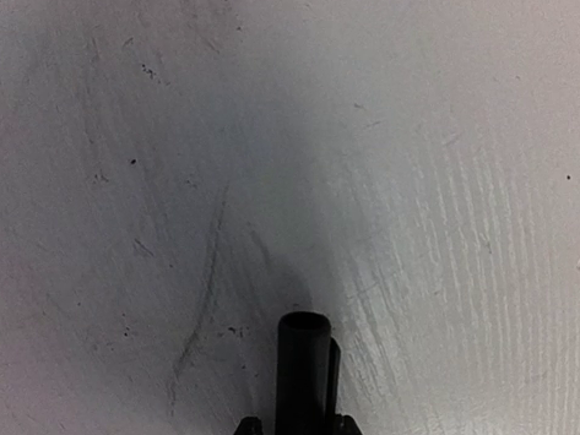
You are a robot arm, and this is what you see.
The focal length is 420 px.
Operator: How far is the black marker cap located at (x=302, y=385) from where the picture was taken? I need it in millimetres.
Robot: 80 mm
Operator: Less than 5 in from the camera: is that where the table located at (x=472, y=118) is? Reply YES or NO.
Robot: YES
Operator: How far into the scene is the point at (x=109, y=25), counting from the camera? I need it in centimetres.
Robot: 7.4 cm
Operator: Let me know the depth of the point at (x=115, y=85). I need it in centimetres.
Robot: 7.6 cm
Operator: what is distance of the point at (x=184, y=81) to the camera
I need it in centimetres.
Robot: 7.8 cm
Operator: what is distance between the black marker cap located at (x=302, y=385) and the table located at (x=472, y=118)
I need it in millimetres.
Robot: 69 mm
